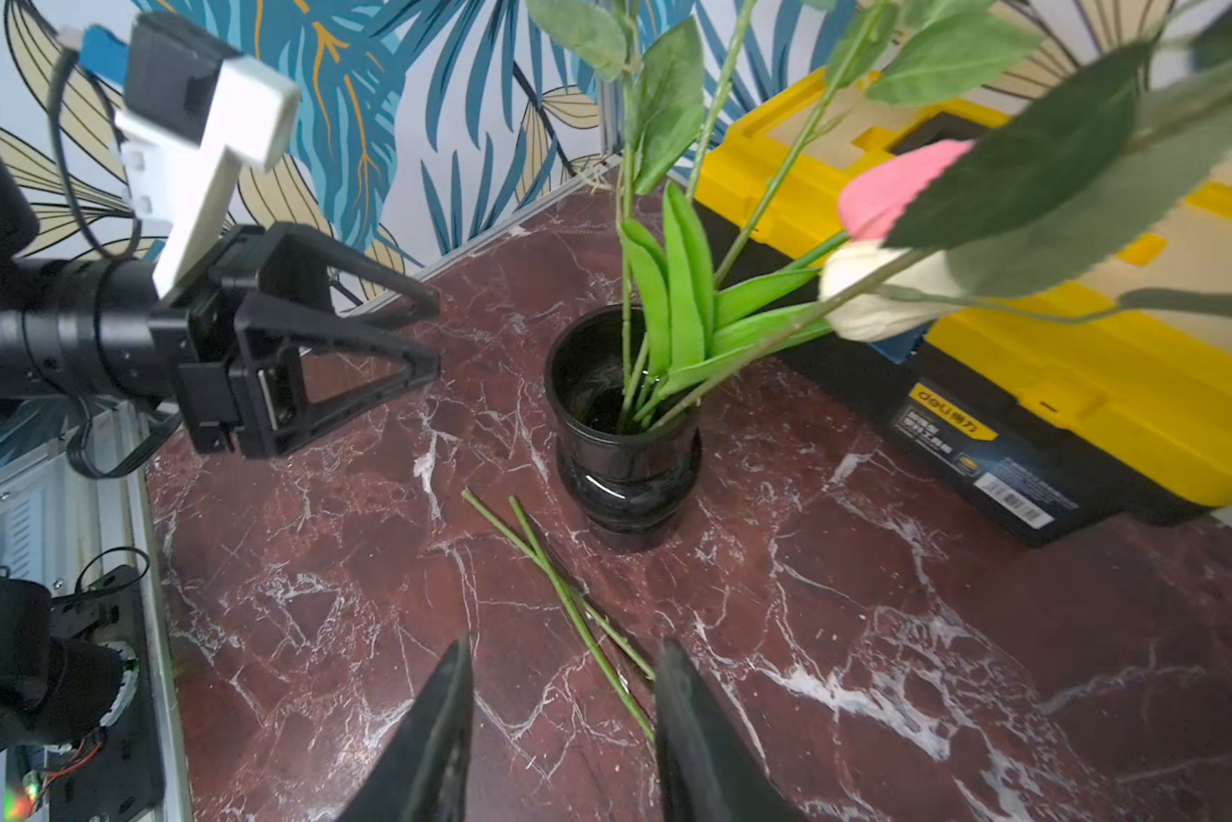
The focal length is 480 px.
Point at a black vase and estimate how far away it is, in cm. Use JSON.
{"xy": [625, 475], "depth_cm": 28.9}
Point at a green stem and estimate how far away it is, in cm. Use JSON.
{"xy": [559, 585], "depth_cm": 38.3}
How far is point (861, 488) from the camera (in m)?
0.397
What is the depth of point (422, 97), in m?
0.565
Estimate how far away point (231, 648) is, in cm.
40.3
